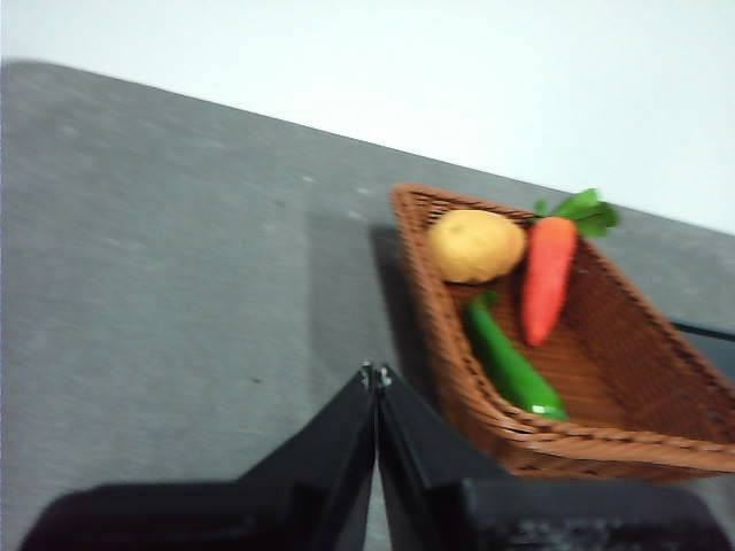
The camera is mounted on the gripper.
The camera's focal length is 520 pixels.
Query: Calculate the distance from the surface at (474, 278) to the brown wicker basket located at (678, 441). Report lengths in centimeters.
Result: I get 20.2 cm.
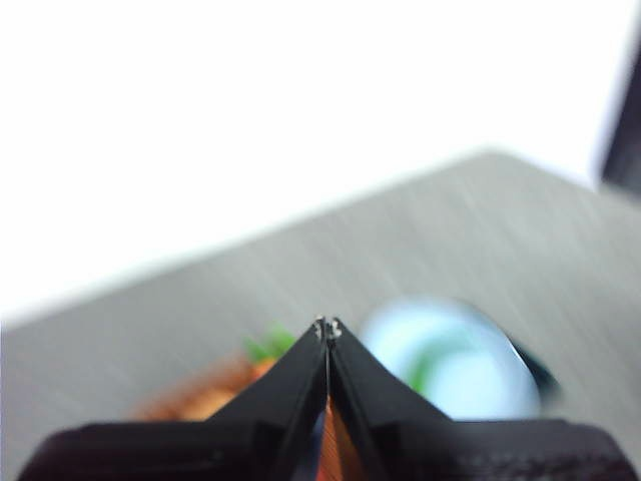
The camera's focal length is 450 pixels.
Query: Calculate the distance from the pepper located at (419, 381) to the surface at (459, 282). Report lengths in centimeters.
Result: I get 20.9 cm.
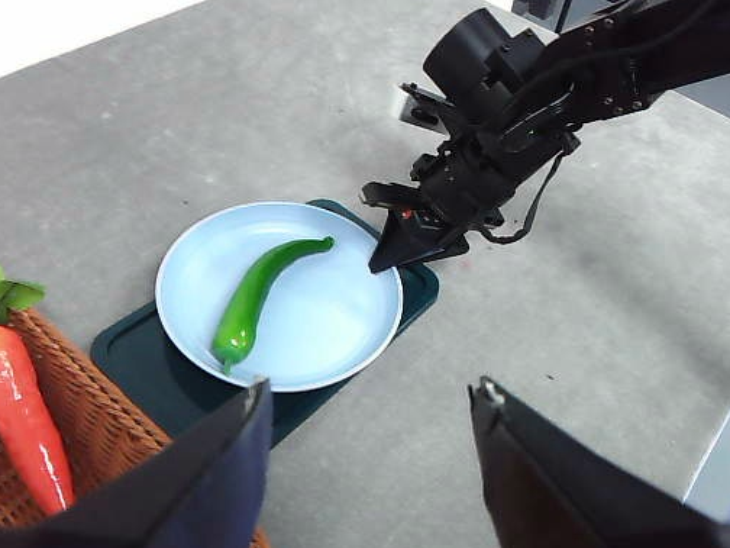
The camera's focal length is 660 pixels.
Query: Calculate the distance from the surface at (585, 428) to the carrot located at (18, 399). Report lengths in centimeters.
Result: I get 41.2 cm.
